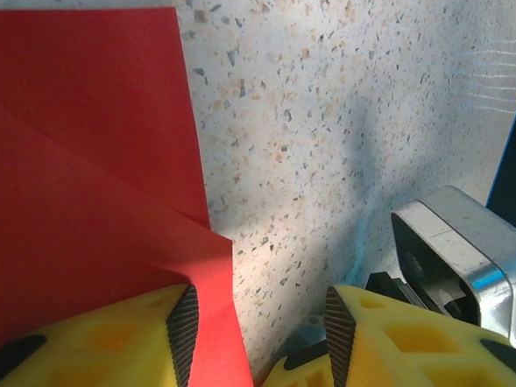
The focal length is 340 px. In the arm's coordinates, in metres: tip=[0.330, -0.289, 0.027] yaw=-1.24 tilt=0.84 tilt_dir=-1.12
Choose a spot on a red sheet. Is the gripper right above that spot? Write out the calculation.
Red sheet: at (91, 193)
Spot straight below the gripper: (226, 279)
Offset right in the picture ≈ -0.032 m
Offset up in the picture ≈ 0.040 m
Picture right, in the arm's axes = (cos(yaw), sin(yaw)) = (cos(-1.24), sin(-1.24)) = (0.325, -0.946)
Picture up, in the arm's axes = (-sin(yaw), cos(yaw)) = (0.946, 0.325)
Move = offset right × picture right + offset up × picture up = -0.032 × (0.325, -0.946) + 0.040 × (0.946, 0.325) = (0.027, 0.043) m
Goal = tip + move = (0.330, -0.289) + (0.027, 0.043) = (0.357, -0.246) m
Distance to move = √(0.027² + 0.043²) = 0.051 m
Lined up (within 0.02 m)? 0.051 ≥ 0.02, so no
